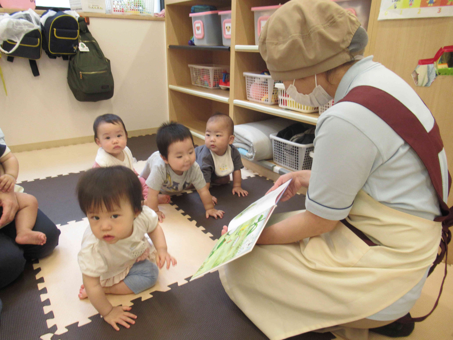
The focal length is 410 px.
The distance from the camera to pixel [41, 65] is 2.14 metres.
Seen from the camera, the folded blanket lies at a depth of 1.89 metres.
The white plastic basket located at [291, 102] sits 1.75 metres from the camera.
